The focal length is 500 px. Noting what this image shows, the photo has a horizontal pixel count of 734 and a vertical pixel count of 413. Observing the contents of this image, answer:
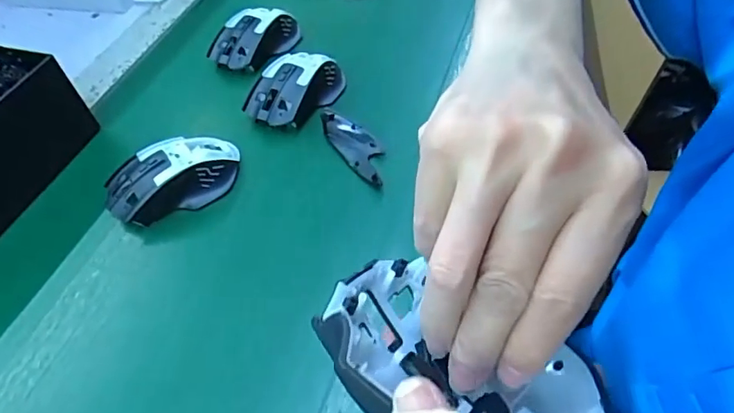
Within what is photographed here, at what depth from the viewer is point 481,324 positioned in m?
0.162

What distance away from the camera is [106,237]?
0.416m

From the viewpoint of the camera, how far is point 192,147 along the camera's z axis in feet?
1.458

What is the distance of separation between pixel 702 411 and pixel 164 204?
0.384 meters

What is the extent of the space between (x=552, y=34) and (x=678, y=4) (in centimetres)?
12.1

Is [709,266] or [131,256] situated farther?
[131,256]

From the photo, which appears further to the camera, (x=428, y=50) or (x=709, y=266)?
(x=428, y=50)

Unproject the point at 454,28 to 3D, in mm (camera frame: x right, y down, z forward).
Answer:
(116, -236, 670)

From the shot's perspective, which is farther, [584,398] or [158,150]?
[158,150]

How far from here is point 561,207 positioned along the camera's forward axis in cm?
14.7

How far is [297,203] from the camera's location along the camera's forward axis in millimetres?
439

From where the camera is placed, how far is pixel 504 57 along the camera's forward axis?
184 mm

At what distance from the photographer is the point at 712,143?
9.89 inches

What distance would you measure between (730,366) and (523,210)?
0.152m

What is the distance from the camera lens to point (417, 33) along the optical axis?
2.181 ft

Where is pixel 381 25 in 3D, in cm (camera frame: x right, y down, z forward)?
(1.8, -23.3, 65.1)

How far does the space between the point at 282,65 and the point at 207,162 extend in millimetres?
129

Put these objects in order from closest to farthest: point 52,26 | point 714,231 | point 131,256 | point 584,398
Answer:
point 584,398 < point 714,231 < point 131,256 < point 52,26

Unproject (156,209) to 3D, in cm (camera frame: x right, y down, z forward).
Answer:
(-17.4, 0.3, 41.8)

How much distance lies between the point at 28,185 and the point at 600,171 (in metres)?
0.496

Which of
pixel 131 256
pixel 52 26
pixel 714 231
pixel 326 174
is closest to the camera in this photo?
pixel 714 231

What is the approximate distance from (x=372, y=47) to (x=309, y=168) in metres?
0.281

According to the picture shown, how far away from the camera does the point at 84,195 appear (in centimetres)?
46.3
